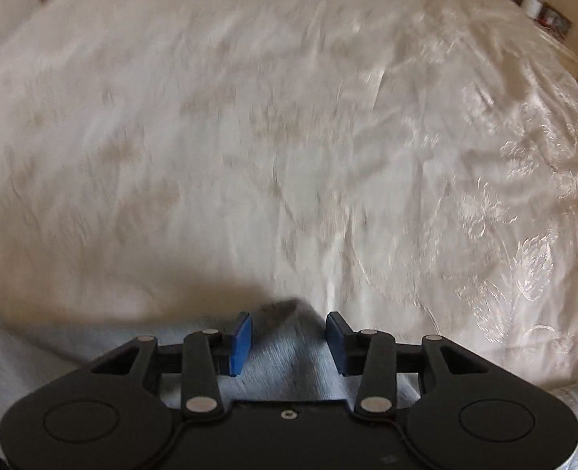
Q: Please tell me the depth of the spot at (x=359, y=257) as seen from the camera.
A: It's roughly 15.8 centimetres from the lens.
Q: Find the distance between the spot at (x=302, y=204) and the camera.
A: Close to 17.2 centimetres.
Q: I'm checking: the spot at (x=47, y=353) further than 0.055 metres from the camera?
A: yes
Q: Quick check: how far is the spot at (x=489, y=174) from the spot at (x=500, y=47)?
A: About 32.6 centimetres apart.
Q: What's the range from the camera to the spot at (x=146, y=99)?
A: Estimated at 21.8 centimetres.
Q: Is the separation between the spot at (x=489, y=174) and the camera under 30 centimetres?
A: yes
